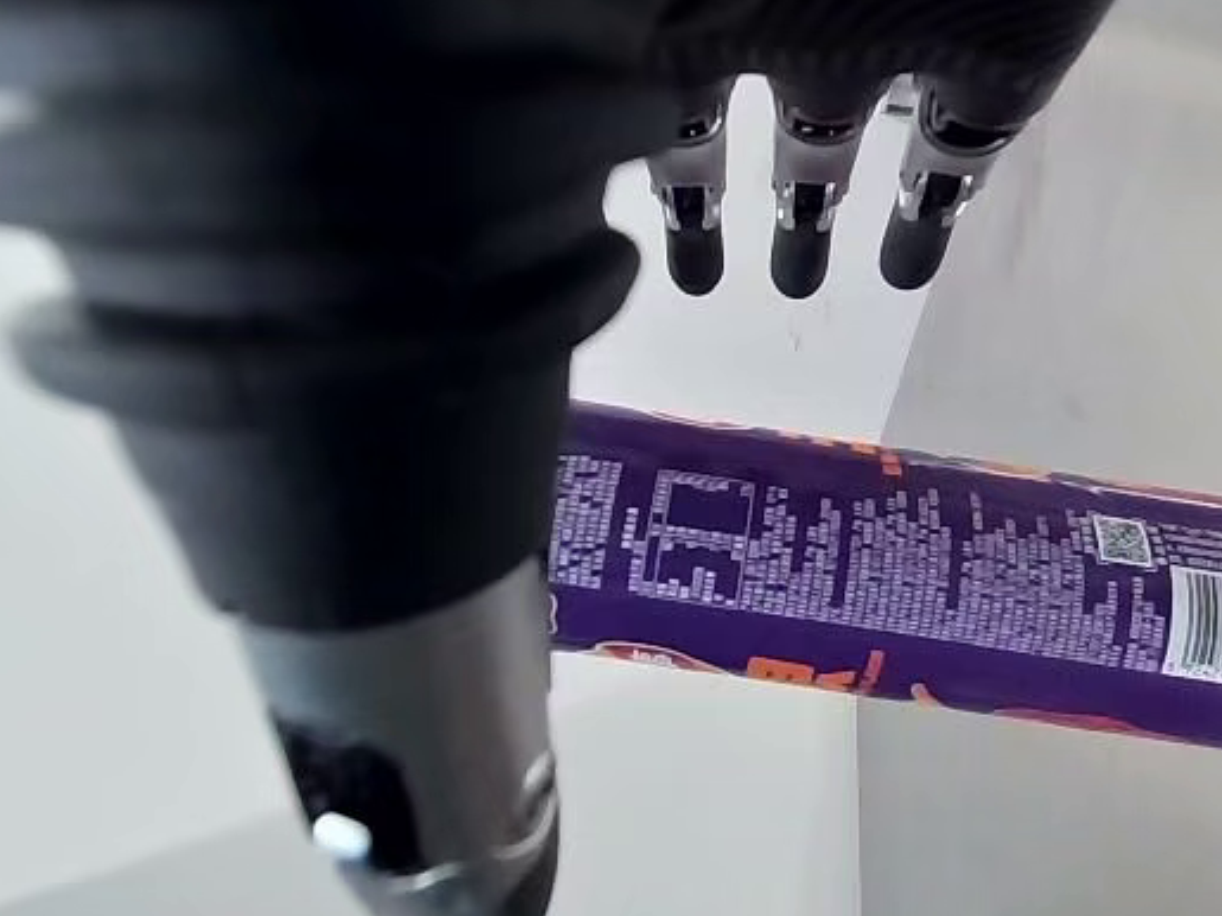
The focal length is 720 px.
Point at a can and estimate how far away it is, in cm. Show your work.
Location: (753, 554)
Endpoints: (944, 706), (980, 462)
Apparent size = √((980 - 944)² + (706 - 462)²) = 247 px
Real size ≈ 6.1 cm
Depth = focal length · real size / apparent size = 720 · 6.1 / 247 = 17.8 cm
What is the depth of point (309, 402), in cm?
5.1
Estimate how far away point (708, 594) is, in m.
0.163
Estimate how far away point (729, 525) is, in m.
0.164
